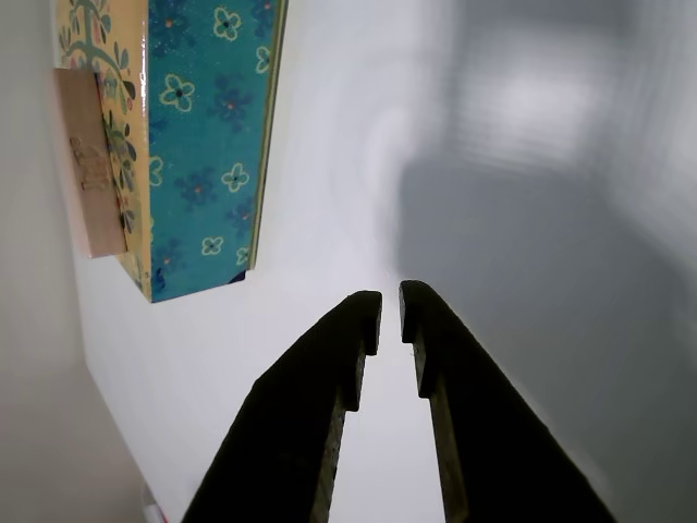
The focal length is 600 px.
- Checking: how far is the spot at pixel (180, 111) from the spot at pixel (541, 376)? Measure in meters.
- approx. 0.144 m
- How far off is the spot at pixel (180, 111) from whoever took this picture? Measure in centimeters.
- approx. 18.8 cm
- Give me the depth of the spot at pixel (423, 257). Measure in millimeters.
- approx. 186 mm
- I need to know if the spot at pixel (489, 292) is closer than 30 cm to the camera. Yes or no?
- yes
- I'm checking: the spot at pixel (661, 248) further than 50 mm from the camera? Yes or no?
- yes
